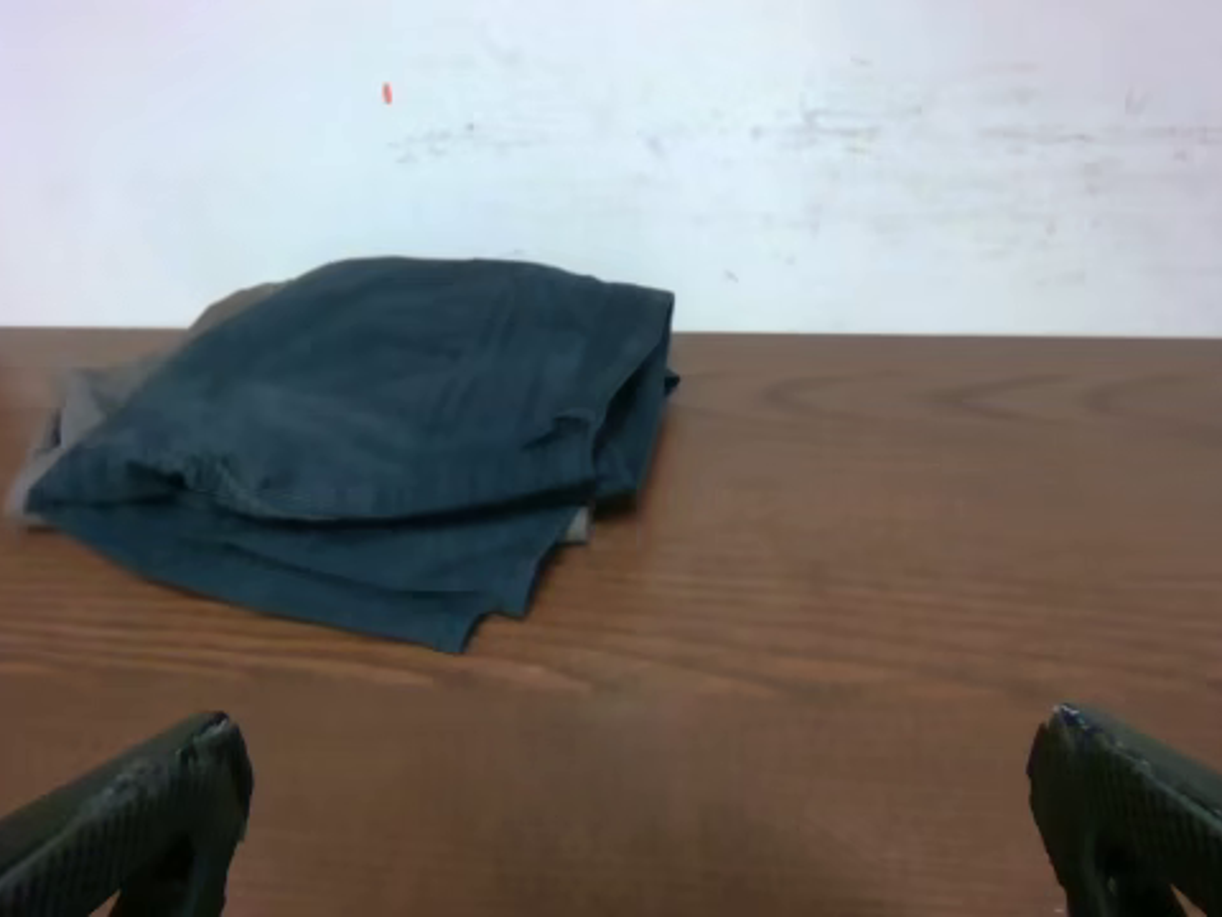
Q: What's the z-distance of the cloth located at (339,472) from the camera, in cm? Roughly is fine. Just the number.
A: 36
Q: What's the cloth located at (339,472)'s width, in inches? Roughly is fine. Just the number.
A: 10
